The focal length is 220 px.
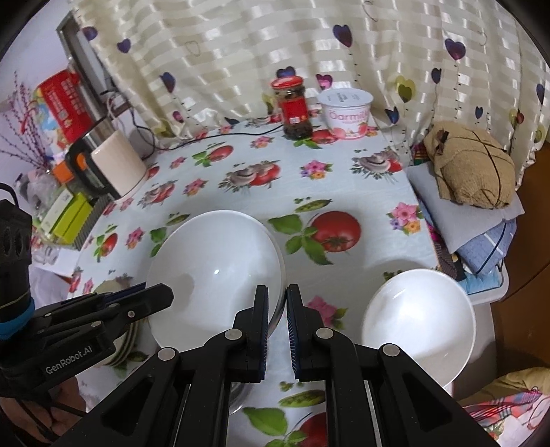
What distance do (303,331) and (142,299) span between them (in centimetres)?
11.3

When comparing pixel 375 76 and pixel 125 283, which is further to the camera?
pixel 375 76

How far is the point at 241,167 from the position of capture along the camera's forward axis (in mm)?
427

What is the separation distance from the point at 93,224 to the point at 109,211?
8.2 centimetres

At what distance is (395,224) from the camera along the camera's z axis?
25.9cm

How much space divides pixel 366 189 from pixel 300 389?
285mm

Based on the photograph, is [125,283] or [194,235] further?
[125,283]

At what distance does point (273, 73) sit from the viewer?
41.9cm

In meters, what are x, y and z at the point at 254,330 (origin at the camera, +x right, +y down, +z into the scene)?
(-0.008, 0.044, 0.081)

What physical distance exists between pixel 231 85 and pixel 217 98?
5.2 cm

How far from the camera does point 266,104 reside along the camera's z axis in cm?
52.3

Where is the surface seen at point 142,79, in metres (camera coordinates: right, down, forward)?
(-0.368, -0.411, 0.420)

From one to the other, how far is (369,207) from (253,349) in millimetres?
268

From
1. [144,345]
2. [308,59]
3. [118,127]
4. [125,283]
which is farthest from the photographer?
[118,127]

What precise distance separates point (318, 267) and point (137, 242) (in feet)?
1.154

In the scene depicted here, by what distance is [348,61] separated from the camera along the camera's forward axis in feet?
1.277

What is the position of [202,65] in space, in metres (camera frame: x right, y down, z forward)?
(-0.174, -0.385, 0.401)

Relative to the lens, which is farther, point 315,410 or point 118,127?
point 118,127

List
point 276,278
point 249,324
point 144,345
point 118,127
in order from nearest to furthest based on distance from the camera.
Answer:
point 249,324, point 276,278, point 144,345, point 118,127

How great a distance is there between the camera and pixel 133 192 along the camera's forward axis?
19.77 inches

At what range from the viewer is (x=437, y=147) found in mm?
410

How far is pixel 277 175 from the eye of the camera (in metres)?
0.379

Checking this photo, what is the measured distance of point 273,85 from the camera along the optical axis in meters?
0.351
